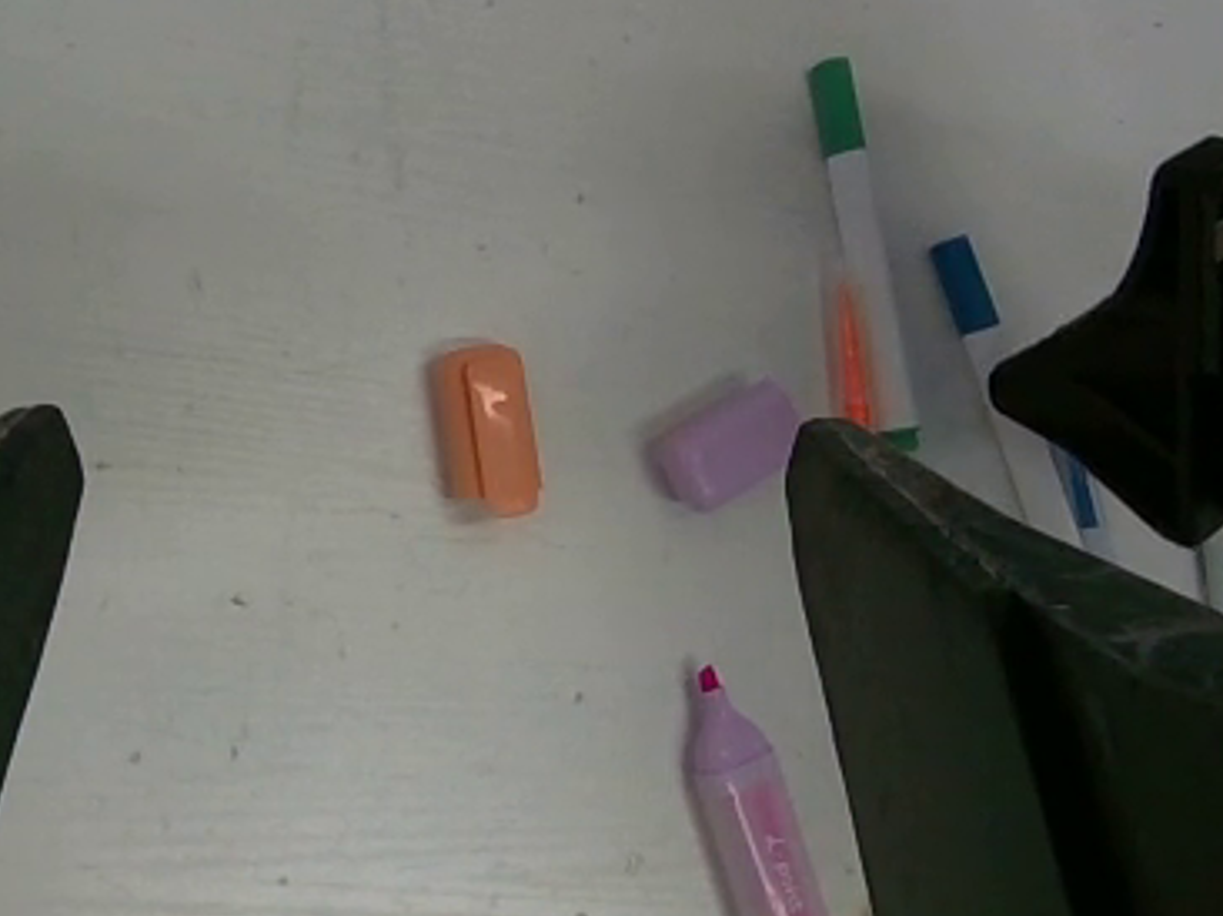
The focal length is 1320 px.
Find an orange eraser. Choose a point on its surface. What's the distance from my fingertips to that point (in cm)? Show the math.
Where the fingertips would meet: pixel (425, 444), depth ≈ 14.9 cm
Orange eraser: pixel (489, 429), depth ≈ 34.1 cm
Forward = object depth - fingertip depth = 34.1 - 14.9 = 19.2 cm
Right of the fingertips ≈ 1.0 cm
Down from the fingertips ≈ 1.8 cm
Straight-line distance = sqrt(forward^2 + right^2 + down^2) = sqrt(19.2^2 + 1.0^2 + 1.8^2) = 19.3 cm
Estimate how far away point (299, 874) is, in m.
0.317
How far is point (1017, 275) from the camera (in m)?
0.426
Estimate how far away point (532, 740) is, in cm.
34.2
